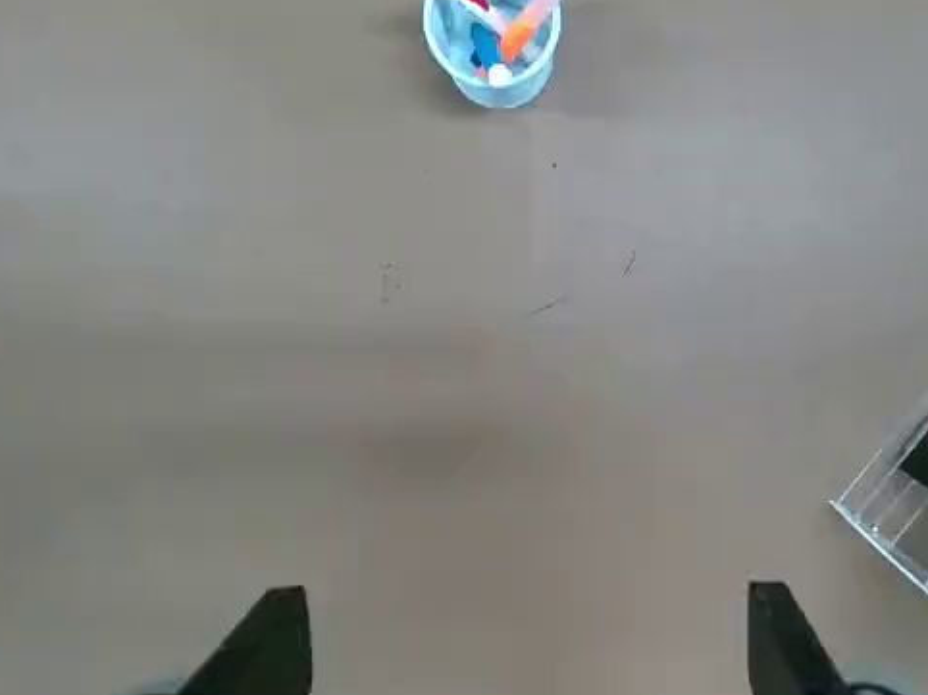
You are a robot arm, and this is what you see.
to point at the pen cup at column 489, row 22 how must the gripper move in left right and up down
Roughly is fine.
5 centimetres left, 22 centimetres up
